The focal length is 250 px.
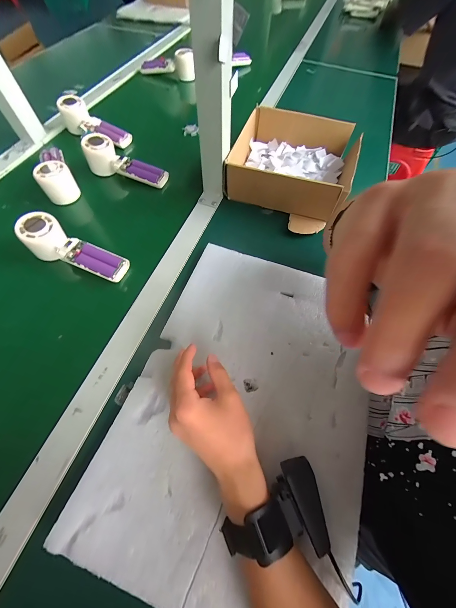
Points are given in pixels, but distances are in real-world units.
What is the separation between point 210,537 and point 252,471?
87 millimetres

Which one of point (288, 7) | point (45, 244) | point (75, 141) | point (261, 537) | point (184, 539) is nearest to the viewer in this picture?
point (261, 537)

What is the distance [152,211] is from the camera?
0.535 m

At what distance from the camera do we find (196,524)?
0.246 meters

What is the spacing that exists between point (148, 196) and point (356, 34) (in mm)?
1341

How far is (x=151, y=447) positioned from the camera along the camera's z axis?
27.9cm

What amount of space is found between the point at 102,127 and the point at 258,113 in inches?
13.76

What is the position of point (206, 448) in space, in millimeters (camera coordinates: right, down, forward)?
(-20, 135, 231)

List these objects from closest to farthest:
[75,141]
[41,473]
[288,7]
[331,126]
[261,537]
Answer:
1. [261,537]
2. [41,473]
3. [331,126]
4. [75,141]
5. [288,7]

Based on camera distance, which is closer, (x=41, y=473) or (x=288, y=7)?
(x=41, y=473)

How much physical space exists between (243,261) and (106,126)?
476 mm

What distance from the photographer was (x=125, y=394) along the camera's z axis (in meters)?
0.311

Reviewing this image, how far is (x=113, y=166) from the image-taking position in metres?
0.487

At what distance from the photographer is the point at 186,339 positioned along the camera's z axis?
0.337 m

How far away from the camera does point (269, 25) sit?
4.593 feet

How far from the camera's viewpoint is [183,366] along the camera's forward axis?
26.2cm

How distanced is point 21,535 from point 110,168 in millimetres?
556

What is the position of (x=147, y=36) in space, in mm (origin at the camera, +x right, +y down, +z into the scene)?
(-296, -986, 910)

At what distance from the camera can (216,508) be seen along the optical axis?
9.92 inches

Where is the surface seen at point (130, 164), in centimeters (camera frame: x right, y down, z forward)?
(-19.2, -27.5, 48.6)

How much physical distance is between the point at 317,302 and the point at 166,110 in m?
0.820

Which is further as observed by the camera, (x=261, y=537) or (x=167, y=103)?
(x=167, y=103)
